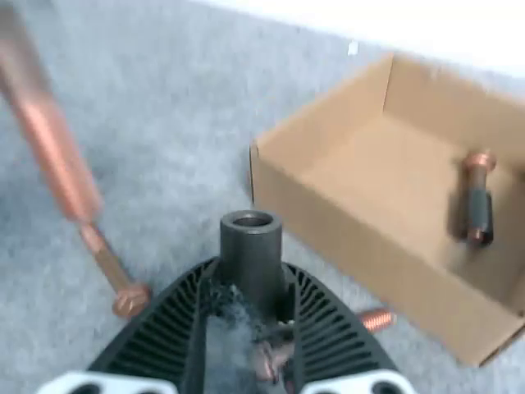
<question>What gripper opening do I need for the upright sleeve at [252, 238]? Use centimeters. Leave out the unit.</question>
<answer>1.6</answer>
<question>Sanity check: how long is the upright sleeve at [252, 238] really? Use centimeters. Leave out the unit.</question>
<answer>3.1</answer>
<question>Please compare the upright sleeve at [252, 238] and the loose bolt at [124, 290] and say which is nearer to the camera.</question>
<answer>upright sleeve</answer>
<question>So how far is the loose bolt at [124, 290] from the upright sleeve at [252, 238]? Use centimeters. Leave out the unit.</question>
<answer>10.7</answer>
